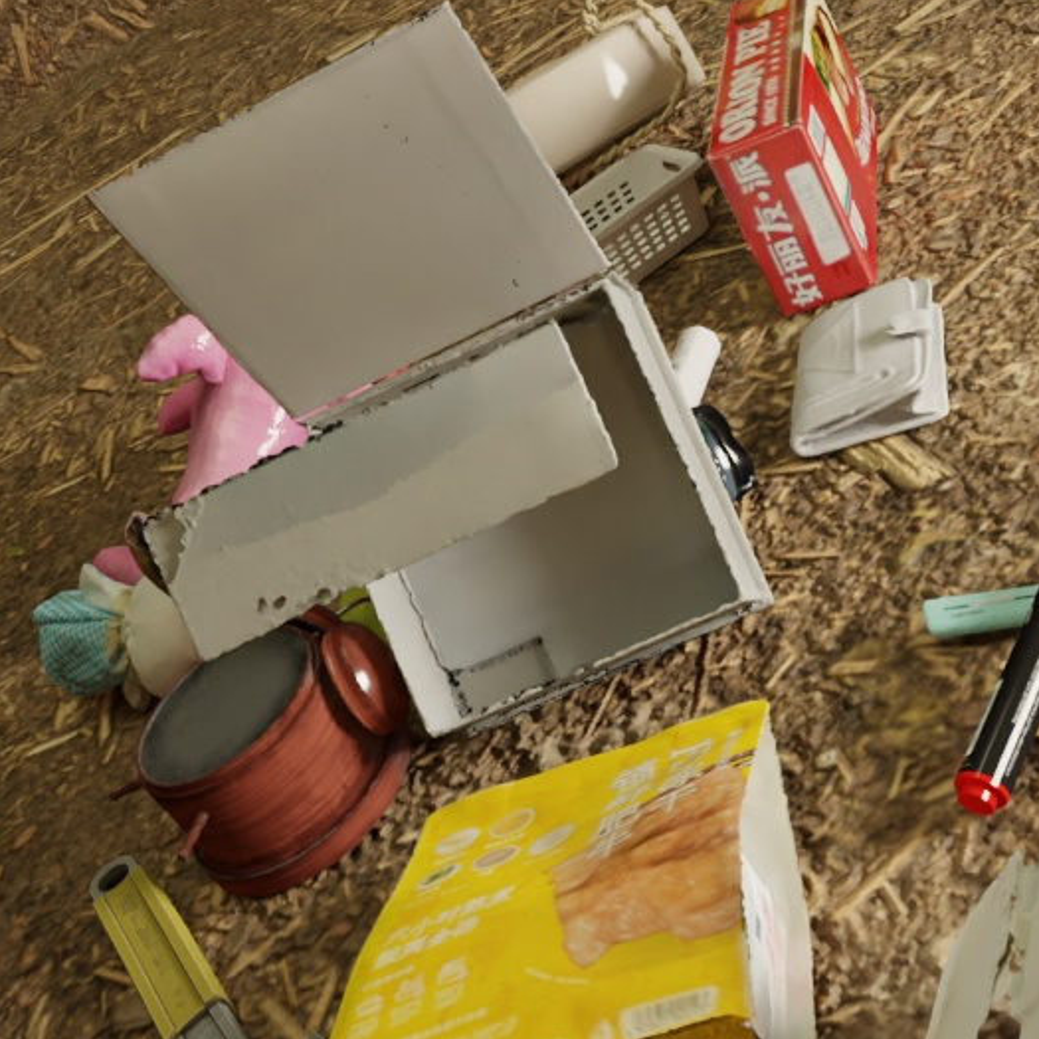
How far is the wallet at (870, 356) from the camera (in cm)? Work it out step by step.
Endpoints: (871, 287), (871, 440)
Physical size ≈ 7.9 cm
Size in the image = 440 − 287 = 153 px
Focal length ≈ 1820 px
Depth = focal length × physical size ÷ size in the image = 1820 × 7.9 ÷ 153 = 94.0 cm
